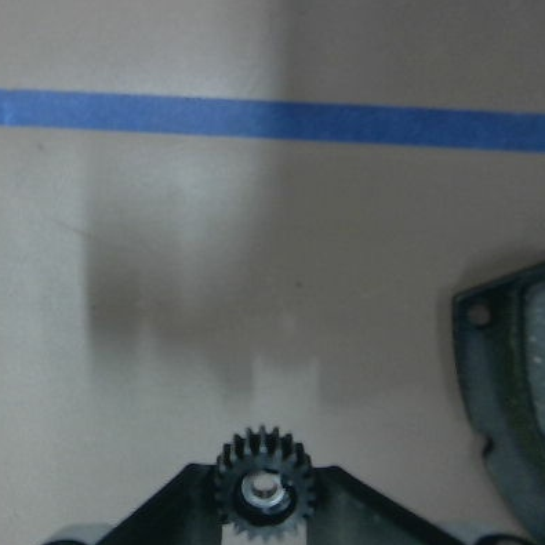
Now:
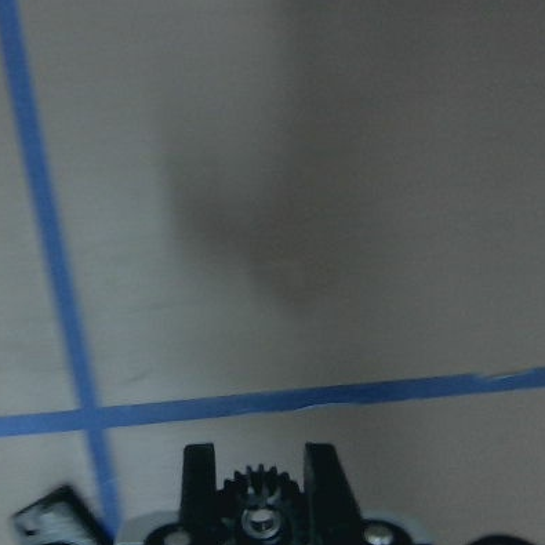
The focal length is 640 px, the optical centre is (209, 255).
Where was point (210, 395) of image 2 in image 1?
out of view
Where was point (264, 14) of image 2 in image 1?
out of view
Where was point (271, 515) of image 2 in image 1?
on the gripper
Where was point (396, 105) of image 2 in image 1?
out of view
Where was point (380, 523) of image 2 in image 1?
on the gripper
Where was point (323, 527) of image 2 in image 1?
on the gripper
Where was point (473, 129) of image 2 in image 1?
out of view
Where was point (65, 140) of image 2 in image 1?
out of view
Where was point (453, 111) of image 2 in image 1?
out of view
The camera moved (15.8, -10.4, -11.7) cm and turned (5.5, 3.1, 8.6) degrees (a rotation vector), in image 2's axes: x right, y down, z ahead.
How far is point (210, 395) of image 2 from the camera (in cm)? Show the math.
Same point in image 1: out of view, so can't triangulate
Estimated depth: about 28.8 cm
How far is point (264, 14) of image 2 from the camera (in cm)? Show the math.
Same point in image 1: out of view, so can't triangulate
Estimated depth: about 26.2 cm
